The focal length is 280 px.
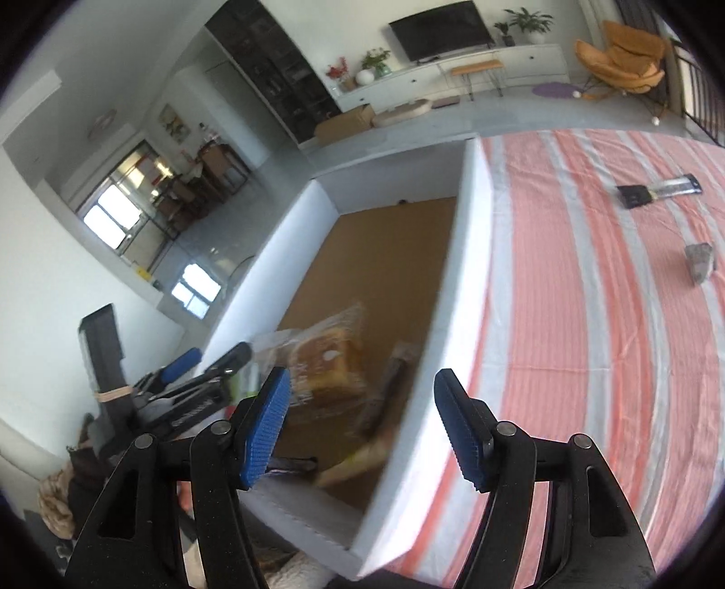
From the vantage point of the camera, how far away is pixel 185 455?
6.3 cm

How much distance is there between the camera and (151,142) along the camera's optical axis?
358.8cm

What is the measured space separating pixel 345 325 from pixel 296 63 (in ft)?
10.778

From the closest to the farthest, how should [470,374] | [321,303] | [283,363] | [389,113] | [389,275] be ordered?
[470,374], [283,363], [389,275], [321,303], [389,113]

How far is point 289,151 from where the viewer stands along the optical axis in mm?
3490

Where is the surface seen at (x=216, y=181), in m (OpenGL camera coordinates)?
(-2.101, 1.744, -3.483)

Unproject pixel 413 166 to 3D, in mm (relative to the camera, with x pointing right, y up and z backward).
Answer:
(83, 205, -389)

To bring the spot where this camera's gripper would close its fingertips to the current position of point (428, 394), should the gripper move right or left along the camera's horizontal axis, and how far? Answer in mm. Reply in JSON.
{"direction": "right", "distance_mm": 42}

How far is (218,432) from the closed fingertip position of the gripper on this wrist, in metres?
0.073

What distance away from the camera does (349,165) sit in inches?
17.08

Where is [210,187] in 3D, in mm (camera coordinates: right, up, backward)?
(-2215, 1667, -3491)

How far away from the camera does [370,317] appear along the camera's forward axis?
1.149ft

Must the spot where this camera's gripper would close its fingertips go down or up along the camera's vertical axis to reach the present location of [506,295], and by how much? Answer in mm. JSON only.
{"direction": "up", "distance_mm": 42}

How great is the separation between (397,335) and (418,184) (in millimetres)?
252

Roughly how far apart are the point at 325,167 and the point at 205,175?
7.484ft

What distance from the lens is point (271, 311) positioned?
1.384 feet

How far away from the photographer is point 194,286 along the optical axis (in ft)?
8.228

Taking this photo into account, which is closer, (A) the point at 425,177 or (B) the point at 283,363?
(B) the point at 283,363

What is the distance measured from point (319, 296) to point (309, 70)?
3115 millimetres

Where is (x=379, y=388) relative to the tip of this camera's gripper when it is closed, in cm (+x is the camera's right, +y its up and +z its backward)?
(2.0, -5.6, -15.5)

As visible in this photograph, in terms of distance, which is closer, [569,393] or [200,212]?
[569,393]

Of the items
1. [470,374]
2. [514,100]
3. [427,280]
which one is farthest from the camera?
[514,100]

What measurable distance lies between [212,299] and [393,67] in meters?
2.831

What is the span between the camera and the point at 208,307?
2.062 metres

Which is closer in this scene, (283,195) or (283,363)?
(283,363)

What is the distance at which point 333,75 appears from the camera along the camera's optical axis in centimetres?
229.4

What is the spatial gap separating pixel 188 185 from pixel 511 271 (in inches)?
184.51
